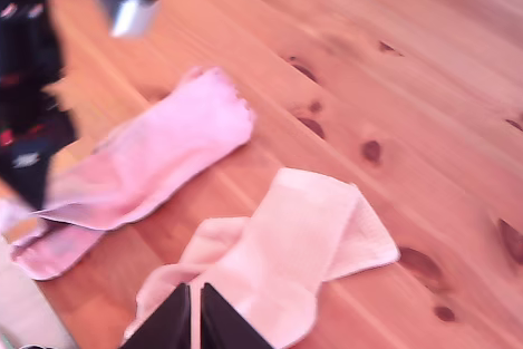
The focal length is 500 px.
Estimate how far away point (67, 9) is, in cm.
57.4
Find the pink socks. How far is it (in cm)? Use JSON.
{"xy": [156, 151], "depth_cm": 44.6}
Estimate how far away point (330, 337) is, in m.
0.359
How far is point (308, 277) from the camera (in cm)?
37.4
